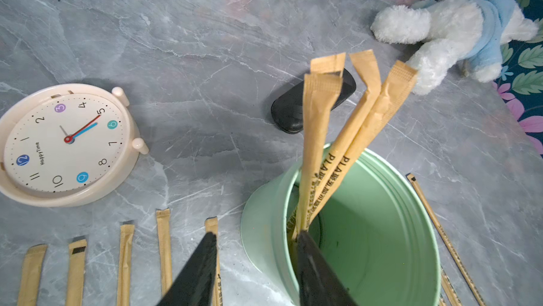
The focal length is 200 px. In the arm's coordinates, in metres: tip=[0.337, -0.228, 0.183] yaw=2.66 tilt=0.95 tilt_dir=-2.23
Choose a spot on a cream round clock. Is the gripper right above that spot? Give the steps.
Cream round clock: at (64, 146)
Going straight down, the gripper lands at: (227, 237)
Gap right in the image ≈ -0.179 m
Gap up in the image ≈ 0.082 m
Image right, in the arm's axes = (cos(yaw), sin(yaw)) = (cos(2.66), sin(2.66)) = (-0.886, 0.463)
Image up, in the arm's axes = (-sin(yaw), cos(yaw)) = (-0.463, -0.886)
Move = gap right × image right + gap up × image up = -0.179 × (-0.886, 0.463) + 0.082 × (-0.463, -0.886) = (0.121, -0.156) m
New position = tip + move = (0.337, -0.228) + (0.121, -0.156) = (0.458, -0.384) m
Length of the move = √(0.121² + (-0.156)²) = 0.197 m
Lined up (within 0.02 m)? 0.197 ≥ 0.02, so no
